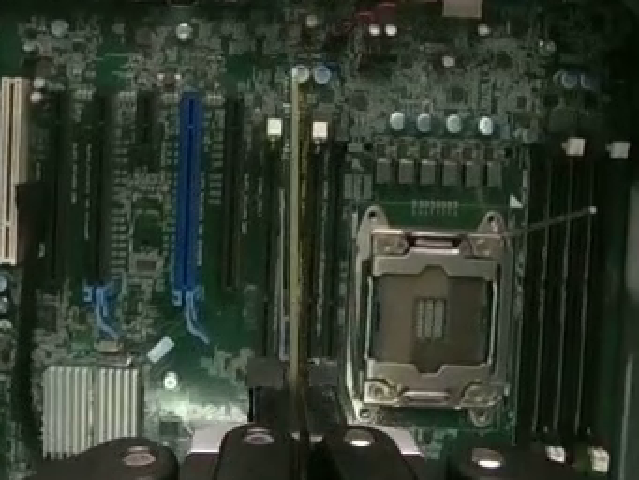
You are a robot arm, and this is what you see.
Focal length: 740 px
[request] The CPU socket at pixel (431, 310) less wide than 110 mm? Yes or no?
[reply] Yes
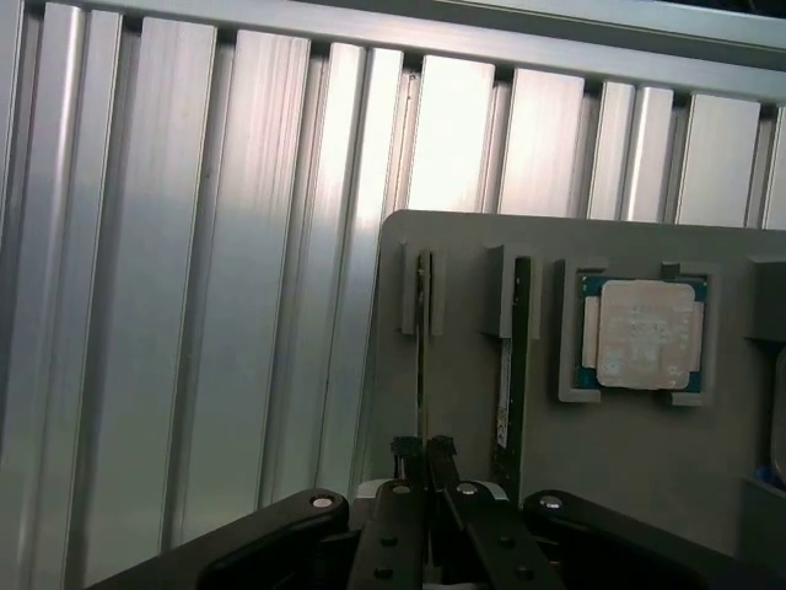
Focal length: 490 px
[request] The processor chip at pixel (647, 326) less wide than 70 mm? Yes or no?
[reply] Yes
